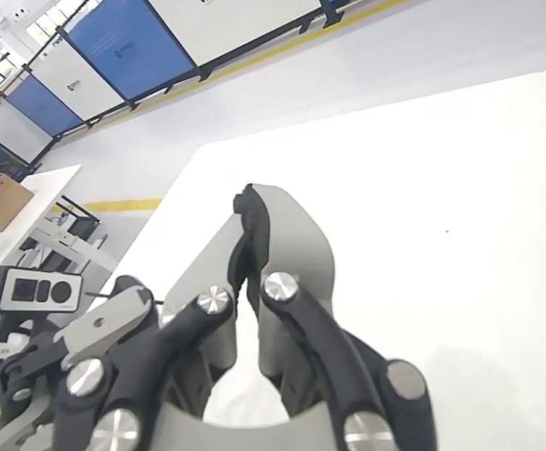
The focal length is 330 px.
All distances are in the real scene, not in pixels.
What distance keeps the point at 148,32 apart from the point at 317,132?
10.197 ft

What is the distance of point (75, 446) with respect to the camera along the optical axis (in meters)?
0.06

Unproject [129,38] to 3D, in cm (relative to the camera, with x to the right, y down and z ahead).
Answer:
(-136.5, -179.3, 297.0)

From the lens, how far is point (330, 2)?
2.17 m

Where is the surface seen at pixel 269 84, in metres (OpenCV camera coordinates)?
(-0.027, -1.015, 2.255)

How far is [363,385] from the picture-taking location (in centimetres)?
6.7

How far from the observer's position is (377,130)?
45.3 centimetres

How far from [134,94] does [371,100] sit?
300.4 cm

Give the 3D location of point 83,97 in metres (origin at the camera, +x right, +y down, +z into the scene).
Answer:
(-2.329, -1.595, 3.886)

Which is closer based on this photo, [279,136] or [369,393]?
[369,393]

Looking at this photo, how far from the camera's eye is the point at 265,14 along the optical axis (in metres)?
2.40

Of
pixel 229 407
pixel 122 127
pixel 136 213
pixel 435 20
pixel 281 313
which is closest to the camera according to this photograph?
pixel 281 313

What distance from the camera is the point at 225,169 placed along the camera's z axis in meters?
0.61

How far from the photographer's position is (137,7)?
269.4cm

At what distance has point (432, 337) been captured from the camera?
283 mm

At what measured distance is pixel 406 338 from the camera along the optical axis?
0.964ft

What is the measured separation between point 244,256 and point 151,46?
11.687 ft

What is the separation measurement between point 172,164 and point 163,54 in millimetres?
1386

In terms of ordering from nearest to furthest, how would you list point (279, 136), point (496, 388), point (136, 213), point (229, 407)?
point (496, 388), point (229, 407), point (279, 136), point (136, 213)

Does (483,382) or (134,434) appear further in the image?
(483,382)

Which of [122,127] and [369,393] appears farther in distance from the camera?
[122,127]

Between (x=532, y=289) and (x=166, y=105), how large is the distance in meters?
3.44

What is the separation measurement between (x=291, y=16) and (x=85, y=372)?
2.81 metres
